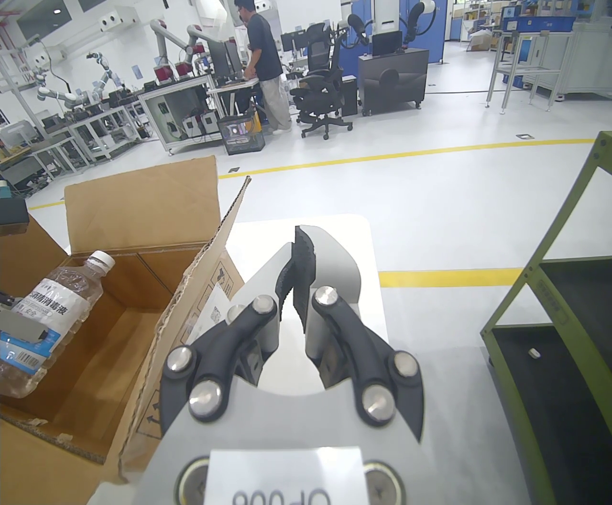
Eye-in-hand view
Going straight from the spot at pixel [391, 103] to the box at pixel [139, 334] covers 3.52 metres.
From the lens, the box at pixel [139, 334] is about 0.42 metres away.
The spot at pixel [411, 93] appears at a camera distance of 2.73 metres.
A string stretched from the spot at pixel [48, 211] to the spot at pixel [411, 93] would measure 4.97 metres.
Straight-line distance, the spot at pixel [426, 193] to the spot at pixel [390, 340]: 1.14 metres.
